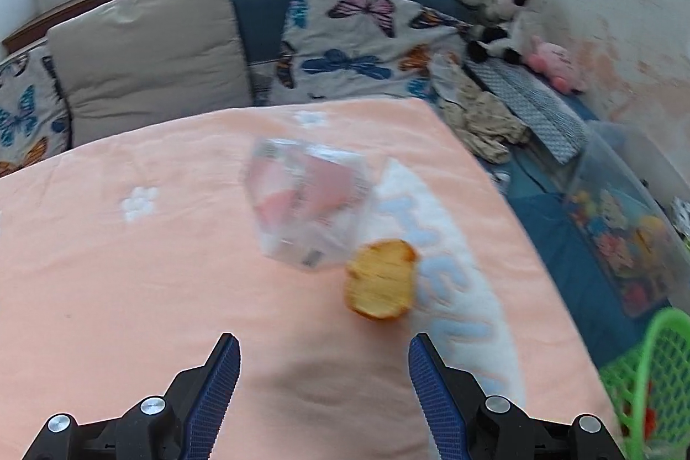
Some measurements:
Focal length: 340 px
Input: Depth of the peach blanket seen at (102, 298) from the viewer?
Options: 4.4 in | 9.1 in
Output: 9.1 in
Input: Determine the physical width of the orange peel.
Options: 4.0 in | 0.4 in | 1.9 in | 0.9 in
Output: 1.9 in
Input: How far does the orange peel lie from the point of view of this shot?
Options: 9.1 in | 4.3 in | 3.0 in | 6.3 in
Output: 9.1 in
